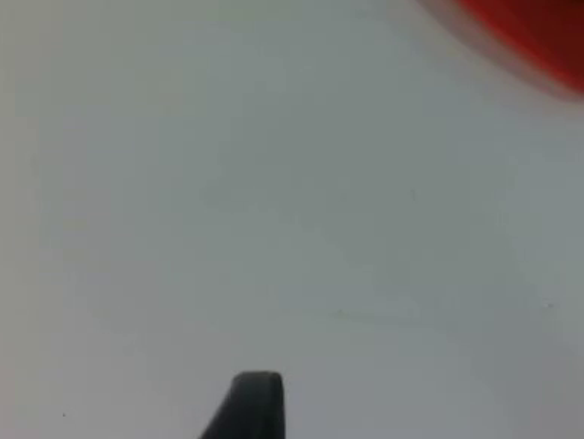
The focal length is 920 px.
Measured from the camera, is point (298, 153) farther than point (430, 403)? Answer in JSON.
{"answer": true}
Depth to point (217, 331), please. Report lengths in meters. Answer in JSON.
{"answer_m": 0.454}
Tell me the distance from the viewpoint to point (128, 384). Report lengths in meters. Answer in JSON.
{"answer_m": 0.440}
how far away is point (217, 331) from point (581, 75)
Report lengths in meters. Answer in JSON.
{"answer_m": 0.256}
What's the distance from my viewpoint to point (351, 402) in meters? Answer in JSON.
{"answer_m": 0.426}
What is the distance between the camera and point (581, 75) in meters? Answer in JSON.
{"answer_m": 0.526}
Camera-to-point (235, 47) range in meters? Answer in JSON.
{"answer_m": 0.582}
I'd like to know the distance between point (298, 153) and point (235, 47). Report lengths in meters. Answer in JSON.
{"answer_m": 0.102}
